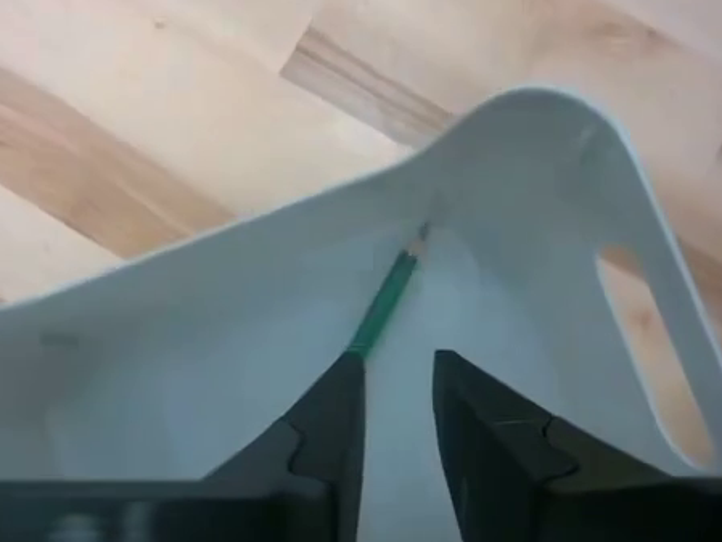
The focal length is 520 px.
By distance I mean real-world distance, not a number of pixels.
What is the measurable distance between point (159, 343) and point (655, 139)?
19.6 cm

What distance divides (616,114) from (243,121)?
5.45 inches

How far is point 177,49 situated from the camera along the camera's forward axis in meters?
0.200

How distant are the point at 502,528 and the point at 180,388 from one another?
14.3 cm

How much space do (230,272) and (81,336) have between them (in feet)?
0.189

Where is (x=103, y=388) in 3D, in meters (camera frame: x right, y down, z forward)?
(-0.094, 0.043, 0.187)

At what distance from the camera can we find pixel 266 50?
199 millimetres

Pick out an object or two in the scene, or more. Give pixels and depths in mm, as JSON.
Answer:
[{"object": "grey bin", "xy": [155, 333], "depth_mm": 187}, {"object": "green pencil", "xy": [385, 301], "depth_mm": 187}]

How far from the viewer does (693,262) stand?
0.190m

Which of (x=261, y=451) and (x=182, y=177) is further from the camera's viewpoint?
(x=182, y=177)

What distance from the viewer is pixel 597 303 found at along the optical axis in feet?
0.616

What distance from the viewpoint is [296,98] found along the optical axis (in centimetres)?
19.7

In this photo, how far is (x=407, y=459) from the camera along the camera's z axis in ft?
0.593

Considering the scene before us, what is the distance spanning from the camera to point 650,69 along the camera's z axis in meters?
0.196

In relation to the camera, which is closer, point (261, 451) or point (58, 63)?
point (261, 451)

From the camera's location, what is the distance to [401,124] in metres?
0.196

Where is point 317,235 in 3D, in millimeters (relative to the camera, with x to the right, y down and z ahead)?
(-16, -13, 191)

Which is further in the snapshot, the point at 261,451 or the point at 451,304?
the point at 451,304
